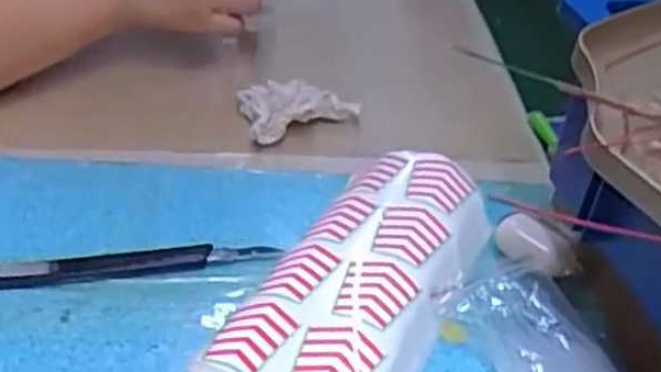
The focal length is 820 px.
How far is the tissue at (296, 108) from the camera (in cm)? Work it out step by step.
Opposite edges: (250, 135), (359, 103)
Actual size ≈ 8.5 cm
Size in the image = √((359 - 250)² + (135 - 103)²) = 114 px
Depth = focal length × actual size / size in the image = 820 × 8.5 / 114 = 61.1 cm
